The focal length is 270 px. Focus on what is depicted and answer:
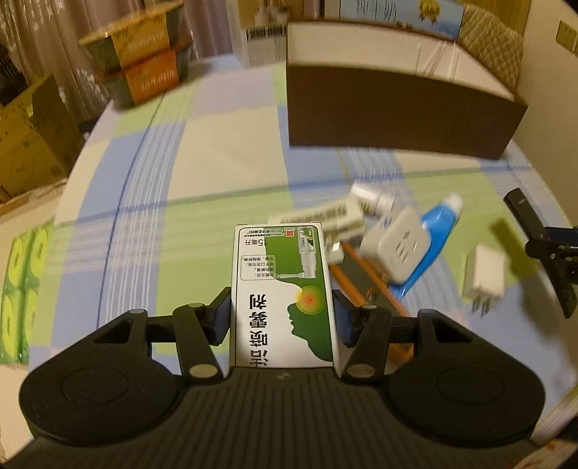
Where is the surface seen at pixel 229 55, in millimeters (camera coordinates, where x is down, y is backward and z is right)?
(-437, -535, -140)

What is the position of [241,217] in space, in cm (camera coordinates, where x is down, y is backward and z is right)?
(-1.9, -27.7, -4.8)

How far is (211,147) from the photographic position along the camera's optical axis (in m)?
0.342

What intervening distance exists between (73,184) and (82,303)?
8.71 inches

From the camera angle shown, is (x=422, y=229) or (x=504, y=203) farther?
(x=504, y=203)

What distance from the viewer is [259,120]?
371mm

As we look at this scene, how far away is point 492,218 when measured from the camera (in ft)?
0.887

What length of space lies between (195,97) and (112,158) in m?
0.187

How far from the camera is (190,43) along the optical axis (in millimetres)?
395

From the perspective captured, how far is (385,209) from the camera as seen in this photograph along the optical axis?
10.27 inches

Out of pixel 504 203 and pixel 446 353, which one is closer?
pixel 446 353

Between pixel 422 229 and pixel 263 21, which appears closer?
pixel 422 229

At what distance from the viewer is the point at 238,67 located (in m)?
0.490

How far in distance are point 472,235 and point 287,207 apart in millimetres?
216

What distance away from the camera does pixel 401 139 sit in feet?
1.013

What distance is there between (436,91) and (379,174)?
0.127 m

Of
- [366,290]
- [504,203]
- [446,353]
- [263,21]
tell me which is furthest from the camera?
[263,21]

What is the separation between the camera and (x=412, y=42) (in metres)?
0.363

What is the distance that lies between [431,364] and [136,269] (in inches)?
10.63

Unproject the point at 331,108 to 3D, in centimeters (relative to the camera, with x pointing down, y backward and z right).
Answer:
(-14.6, -28.4, 5.0)

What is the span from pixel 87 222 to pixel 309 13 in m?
0.525

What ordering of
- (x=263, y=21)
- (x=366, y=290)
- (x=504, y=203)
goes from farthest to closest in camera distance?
(x=263, y=21) → (x=504, y=203) → (x=366, y=290)

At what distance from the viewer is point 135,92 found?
1.297ft
